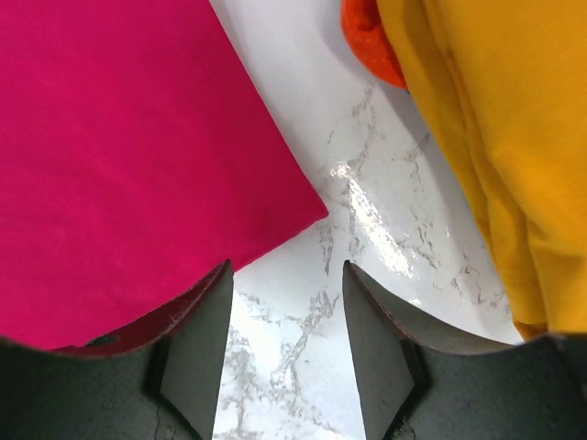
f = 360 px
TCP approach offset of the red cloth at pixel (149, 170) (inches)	1.8
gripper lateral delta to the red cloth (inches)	2.5 left
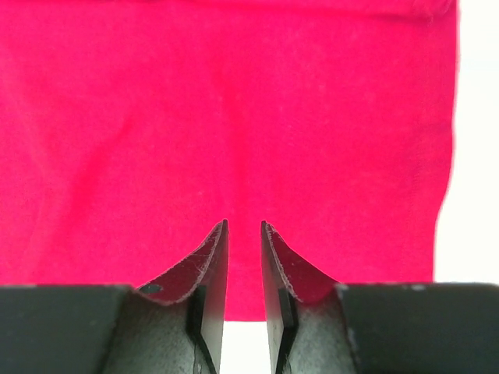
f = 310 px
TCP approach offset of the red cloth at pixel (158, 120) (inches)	3.8
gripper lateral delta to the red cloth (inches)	2.4 left
